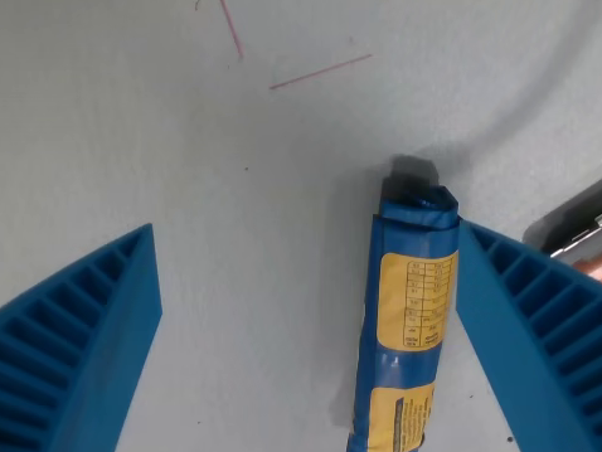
<question>I'm wondering how far the blue bag at (406, 331) is from the surface at (125, 152). Use cm. Roughly is fine. Use a full sentence.</question>
<answer>Measured in 3D, the distance from the surface at (125, 152) to the blue bag at (406, 331) is 15 cm.</answer>
<question>How far is the surface at (558, 92) from the surface at (287, 23), in cm? Roughly is fine. Use a full sentence.</question>
<answer>The Euclidean distance from the surface at (558, 92) to the surface at (287, 23) measures 12 cm.</answer>
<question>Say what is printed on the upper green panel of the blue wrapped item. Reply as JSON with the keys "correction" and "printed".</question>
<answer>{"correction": "The upper panel is yellow, not green.", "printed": "a small table"}</answer>
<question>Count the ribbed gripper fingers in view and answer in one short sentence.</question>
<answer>There are two ribbed gripper fingers in view.</answer>
<question>Is the gap between the camera and the blue bag at (406, 331) smaller than 20 cm?</question>
<answer>no</answer>
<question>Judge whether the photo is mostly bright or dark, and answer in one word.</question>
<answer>Bright</answer>
